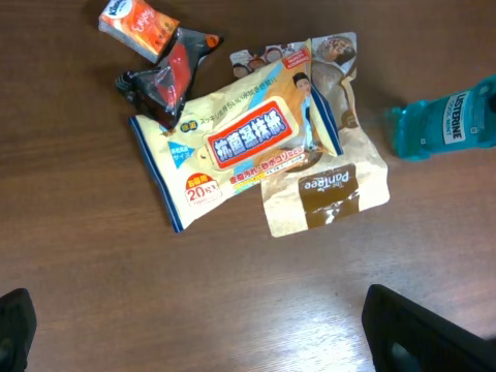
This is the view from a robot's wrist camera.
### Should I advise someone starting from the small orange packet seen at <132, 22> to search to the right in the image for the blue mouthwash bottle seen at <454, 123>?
Yes

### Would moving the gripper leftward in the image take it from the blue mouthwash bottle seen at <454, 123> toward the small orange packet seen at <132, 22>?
Yes

